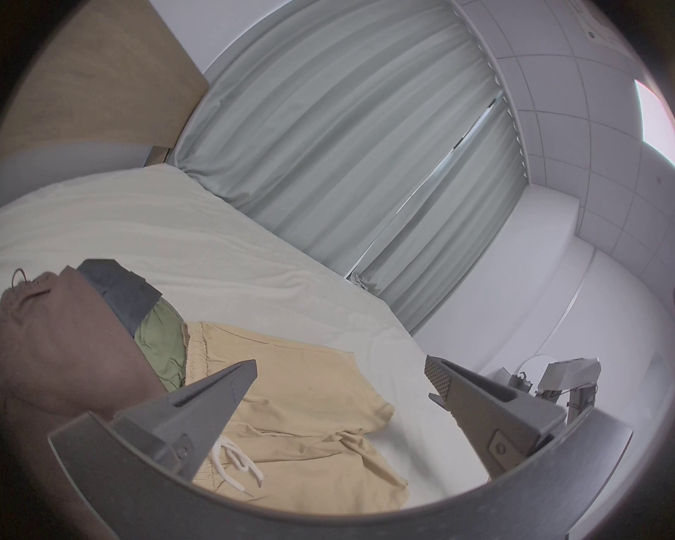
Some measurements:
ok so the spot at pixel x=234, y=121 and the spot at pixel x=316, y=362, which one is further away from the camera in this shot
It's the spot at pixel x=234, y=121.

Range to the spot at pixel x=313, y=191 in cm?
Estimated at 105.7 centimeters.

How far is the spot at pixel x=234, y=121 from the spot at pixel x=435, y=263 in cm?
The distance is about 196.2 centimeters.

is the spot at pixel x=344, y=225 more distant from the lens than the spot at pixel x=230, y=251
Yes

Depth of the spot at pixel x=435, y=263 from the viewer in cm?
Its depth is about 170.2 centimeters.

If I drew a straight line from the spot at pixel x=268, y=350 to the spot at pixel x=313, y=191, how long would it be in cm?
About 96.5 centimeters.

